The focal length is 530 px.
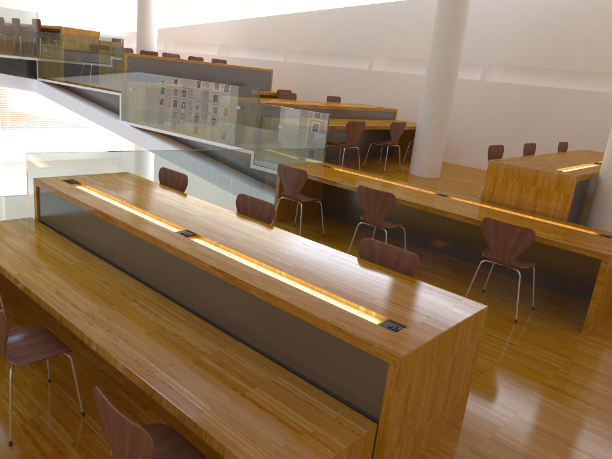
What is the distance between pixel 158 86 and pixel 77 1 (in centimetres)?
874

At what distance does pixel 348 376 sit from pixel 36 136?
1447cm

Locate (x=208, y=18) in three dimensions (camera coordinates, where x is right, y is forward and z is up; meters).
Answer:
(-2.34, 12.77, 5.08)

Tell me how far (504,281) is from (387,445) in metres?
3.00

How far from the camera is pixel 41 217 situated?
12.9 ft

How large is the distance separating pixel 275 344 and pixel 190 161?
291 centimetres

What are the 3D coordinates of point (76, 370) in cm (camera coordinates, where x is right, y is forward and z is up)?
(-139, 321, -85)

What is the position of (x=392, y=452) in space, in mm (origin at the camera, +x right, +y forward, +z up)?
(343, 2088, -877)

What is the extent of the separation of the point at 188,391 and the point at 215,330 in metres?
0.53

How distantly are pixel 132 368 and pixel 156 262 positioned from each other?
2.76ft

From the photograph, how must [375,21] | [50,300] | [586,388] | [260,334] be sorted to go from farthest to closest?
[375,21] → [586,388] → [50,300] → [260,334]

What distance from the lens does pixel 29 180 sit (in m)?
3.97

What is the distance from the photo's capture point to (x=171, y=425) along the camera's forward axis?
2.81 metres

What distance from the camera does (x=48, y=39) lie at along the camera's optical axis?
9.23 meters

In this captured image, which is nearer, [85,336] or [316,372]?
[316,372]

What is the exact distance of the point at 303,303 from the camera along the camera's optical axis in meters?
2.28

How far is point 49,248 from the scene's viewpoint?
11.3 ft

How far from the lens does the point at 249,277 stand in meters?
2.49

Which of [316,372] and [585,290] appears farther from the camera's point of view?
[585,290]

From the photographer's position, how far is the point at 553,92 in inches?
306

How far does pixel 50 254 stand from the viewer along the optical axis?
10.9 feet

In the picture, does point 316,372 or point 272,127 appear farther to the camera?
point 272,127

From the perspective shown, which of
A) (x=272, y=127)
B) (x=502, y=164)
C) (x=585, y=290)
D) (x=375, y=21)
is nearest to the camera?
(x=585, y=290)
